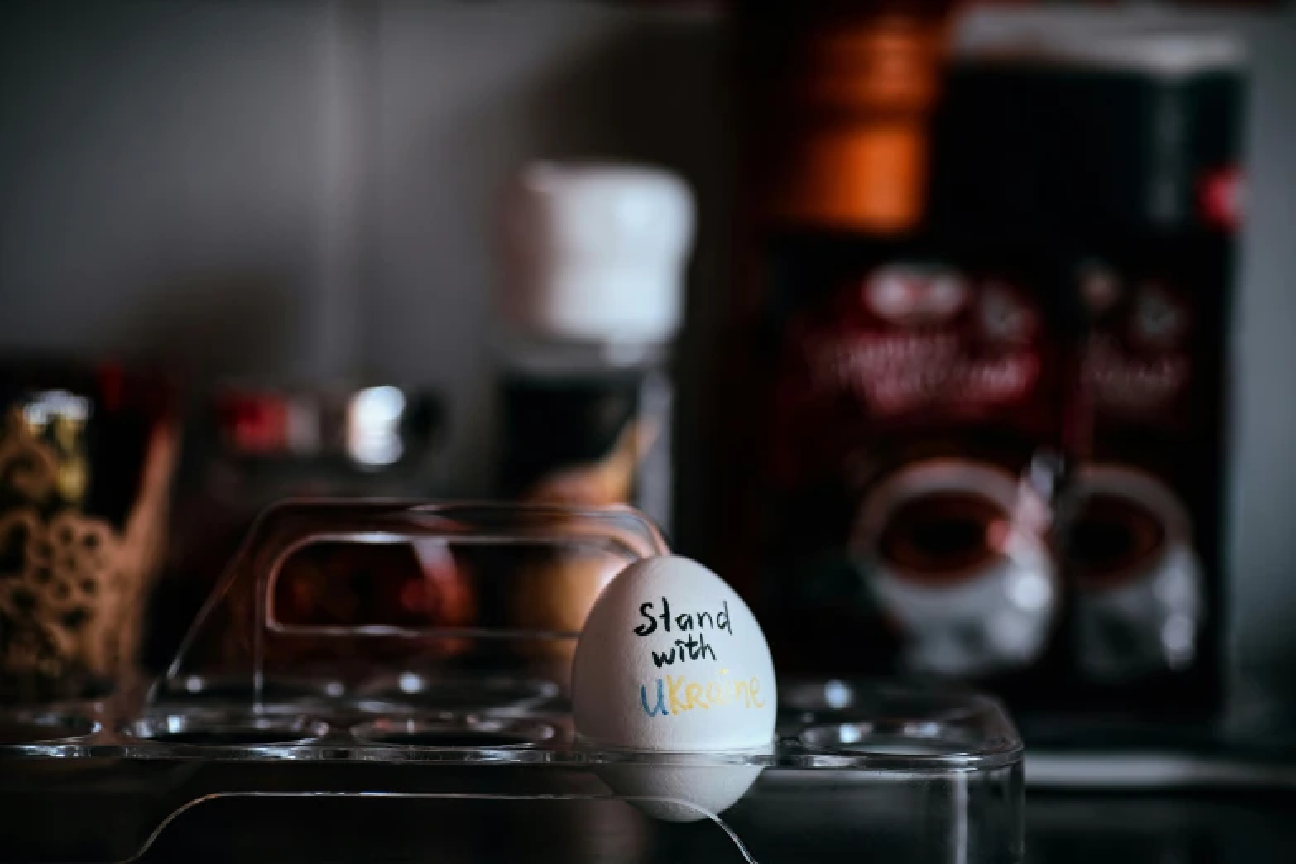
The span of the white bottle cap from edge to edge is 4.9 centimetres.
To fit around the white egg at (674, 686), the fingers should spread 4.0 centimetres.
Of the two, the white egg at (674, 686) and the white bottle cap, the one nearest the camera is the white egg.
